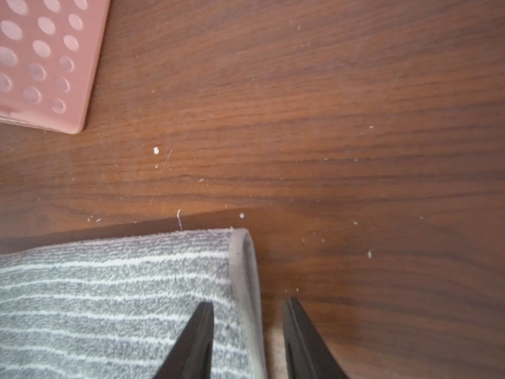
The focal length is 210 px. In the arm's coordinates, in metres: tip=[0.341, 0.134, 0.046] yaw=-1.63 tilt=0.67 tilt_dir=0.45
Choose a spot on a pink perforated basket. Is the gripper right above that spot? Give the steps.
Pink perforated basket: pixel (14, 53)
Where the gripper would land: (245, 304)
Gap right in the image ≈ -0.139 m
Gap up in the image ≈ 0.133 m
Image right, in the arm's axes = (cos(yaw), sin(yaw)) = (cos(-1.63), sin(-1.63)) = (-0.059, -0.998)
Image up, in the arm's axes = (-sin(yaw), cos(yaw)) = (0.998, -0.059)
Move = gap right × image right + gap up × image up = -0.139 × (-0.059, -0.998) + 0.133 × (0.998, -0.059) = (0.141, 0.131) m
New position = tip + move = (0.341, 0.134) + (0.141, 0.131) = (0.482, 0.265) m
Length of the move = √(0.141² + 0.131²) = 0.192 m
Lined up (within 0.02 m)? 0.192 ≥ 0.02, so no
